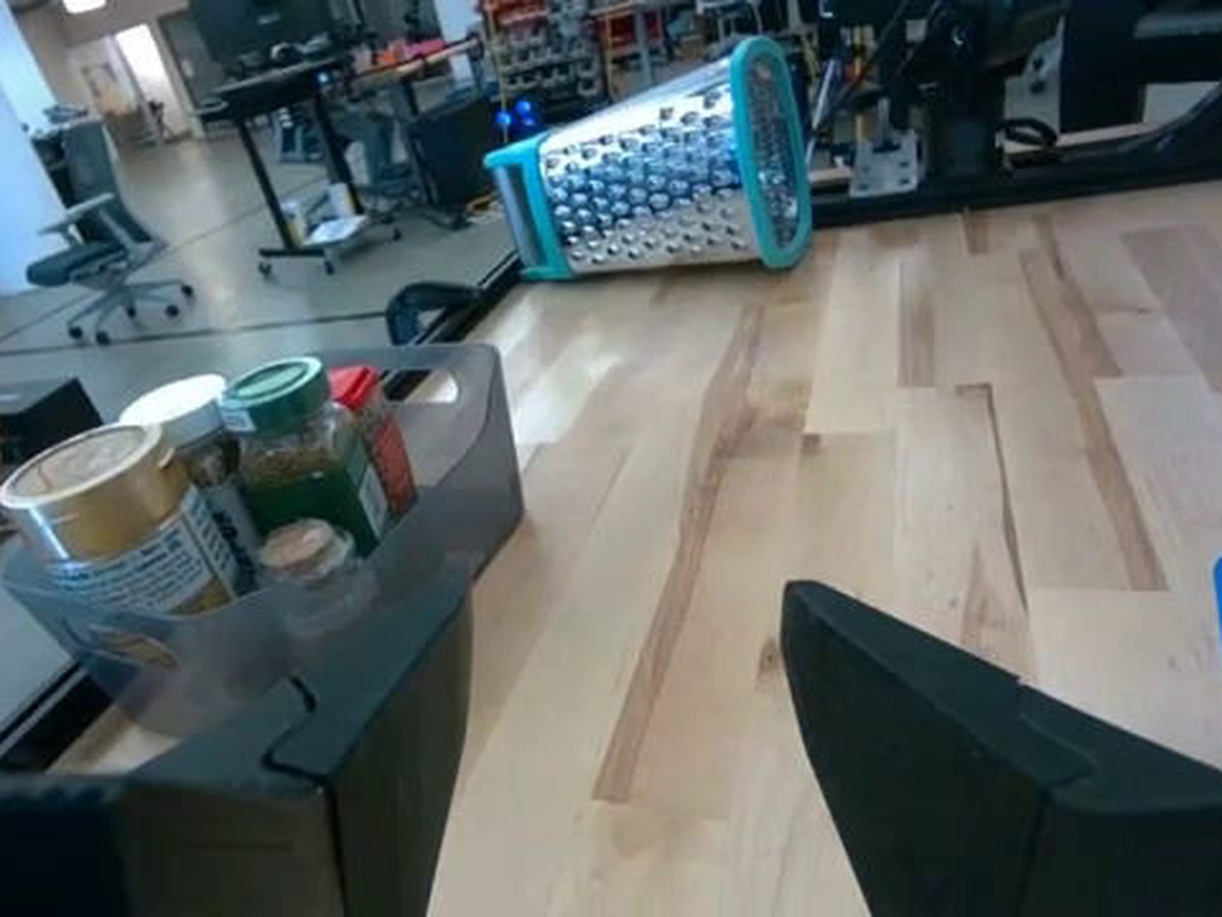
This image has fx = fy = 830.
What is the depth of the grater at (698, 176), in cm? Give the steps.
Real size ≈ 24.0 cm
Edge pixels: (516, 243), (808, 137)
Size in the image = √((808 − 516)² + (243 − 137)²) = 311 px
Depth = focal length × real size ÷ size in the image = 830 × 24.0 ÷ 311 = 64.1 cm
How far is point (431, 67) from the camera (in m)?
4.684
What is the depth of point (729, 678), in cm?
29.2
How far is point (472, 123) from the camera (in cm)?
453.6
